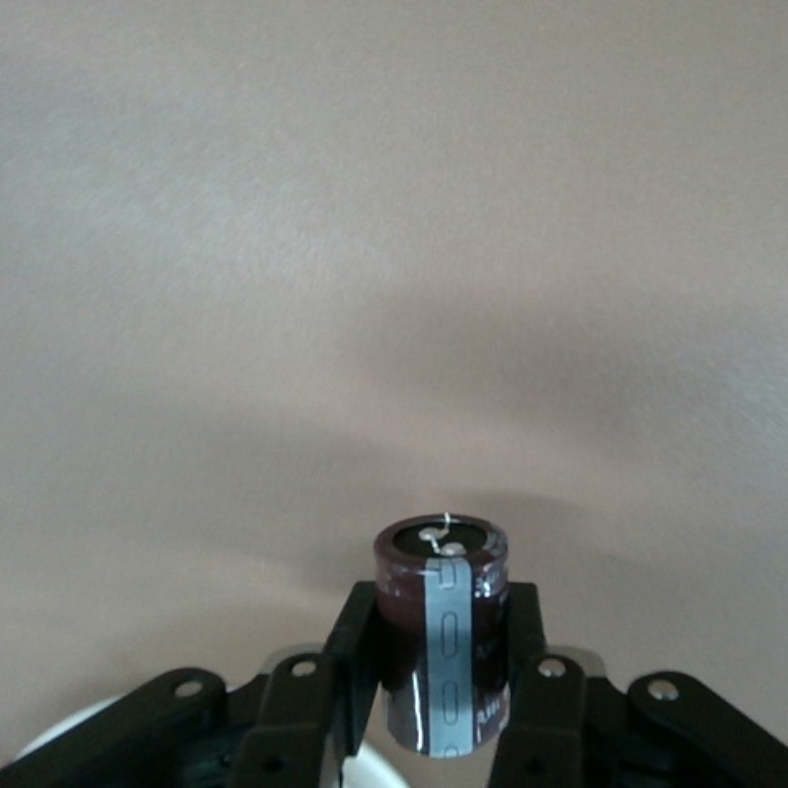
The true length of the dark electrolytic capacitor, not its pixel size, is 51mm.
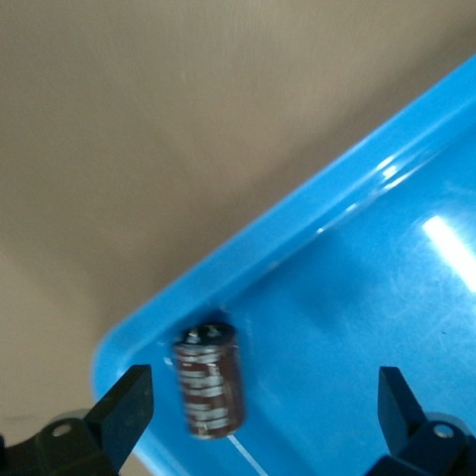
The true length of the dark brown electrolytic capacitor, not its pixel size, is 48mm.
